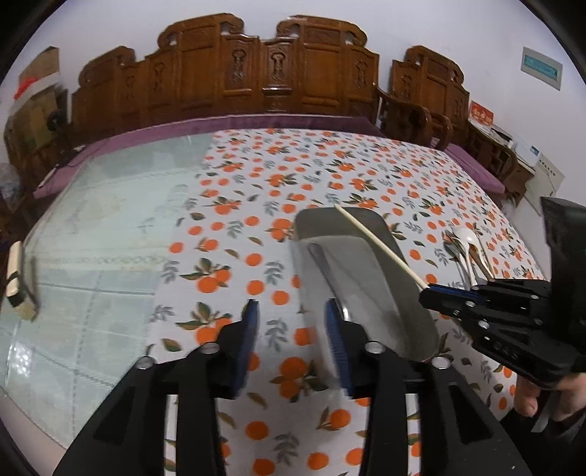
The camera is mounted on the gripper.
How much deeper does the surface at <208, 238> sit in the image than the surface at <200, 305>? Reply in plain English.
Just about 0.069 m.
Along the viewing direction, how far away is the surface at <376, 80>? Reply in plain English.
1.002 m from the camera.
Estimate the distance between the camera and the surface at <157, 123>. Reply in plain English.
I'd estimate 1.014 m.
